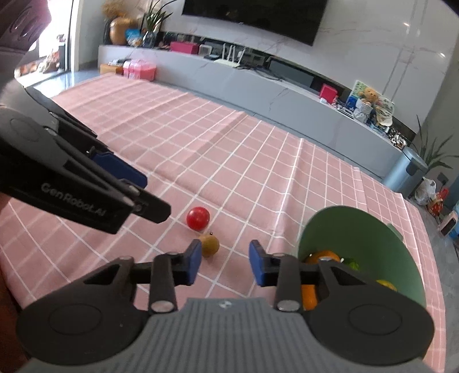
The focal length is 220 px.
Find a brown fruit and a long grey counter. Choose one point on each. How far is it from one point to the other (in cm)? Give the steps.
Brown fruit: at (210, 245), depth ≈ 22.3 cm
Long grey counter: at (258, 85), depth ≈ 150.4 cm
Gap in the image plane ≈ 92.4 cm
Depth gap = 150.4 − 22.3 = 128.1 cm
Distance = √(gap in the image plane² + depth gap²) = √(92.4² + 128.1²) = 157.9 cm
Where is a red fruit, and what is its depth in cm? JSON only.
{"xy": [197, 217], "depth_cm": 24.9}
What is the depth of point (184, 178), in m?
0.317
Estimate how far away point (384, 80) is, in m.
1.227
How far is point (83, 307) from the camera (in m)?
0.048
